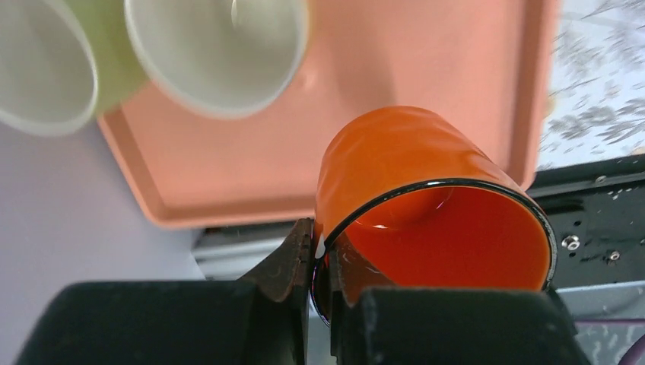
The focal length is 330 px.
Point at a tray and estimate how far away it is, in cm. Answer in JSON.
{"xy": [451, 57], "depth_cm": 23.8}
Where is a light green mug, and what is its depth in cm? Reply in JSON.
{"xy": [72, 72], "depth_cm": 19.8}
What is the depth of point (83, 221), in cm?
25.5
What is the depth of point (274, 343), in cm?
5.0
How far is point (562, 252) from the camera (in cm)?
33.1
